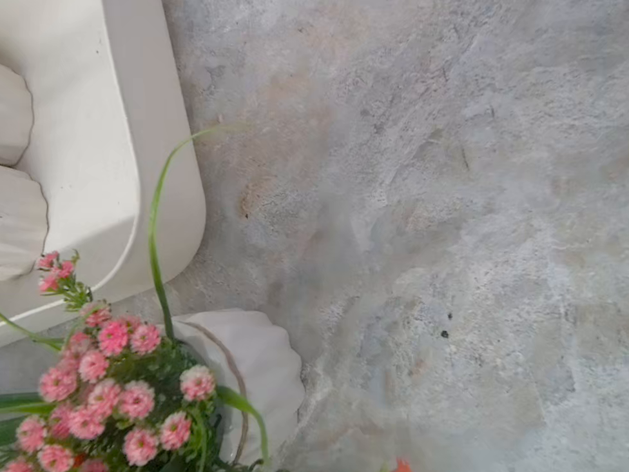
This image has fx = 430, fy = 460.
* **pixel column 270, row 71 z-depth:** 31.8 cm
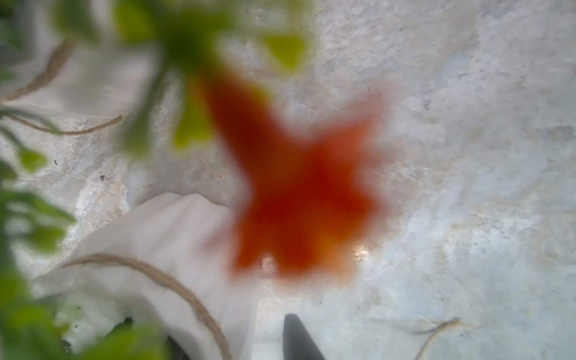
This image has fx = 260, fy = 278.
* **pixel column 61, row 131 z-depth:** 15.0 cm
